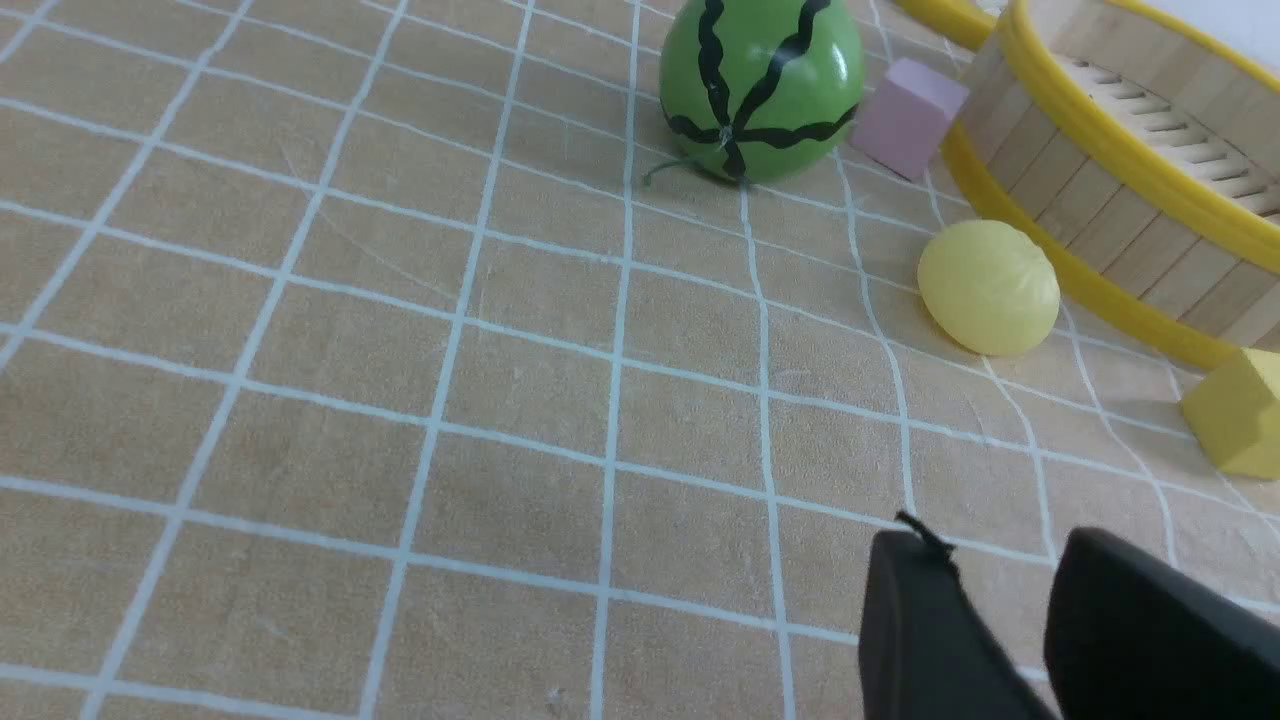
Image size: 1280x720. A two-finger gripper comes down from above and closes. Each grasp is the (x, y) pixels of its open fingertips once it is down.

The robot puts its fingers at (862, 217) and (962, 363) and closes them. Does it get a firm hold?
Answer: No

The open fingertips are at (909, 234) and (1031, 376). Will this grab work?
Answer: Yes

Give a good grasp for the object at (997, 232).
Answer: [[911, 240], [1036, 369]]

